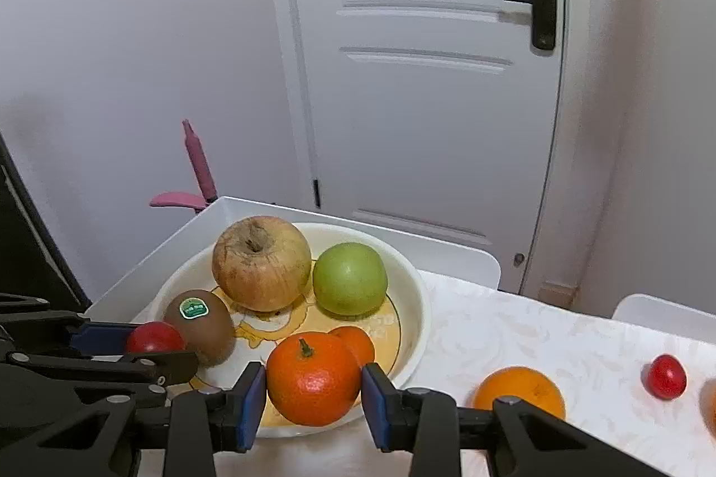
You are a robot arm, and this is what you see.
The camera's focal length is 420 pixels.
**To centre the small red tomato @ x=154, y=337, which direction would be productive to pan, left or right?**
left

**To list the green apple after the small red tomato @ x=154, y=337 when naming things across the image from one edge to the other, which edge, right or left, do you begin at?**
left

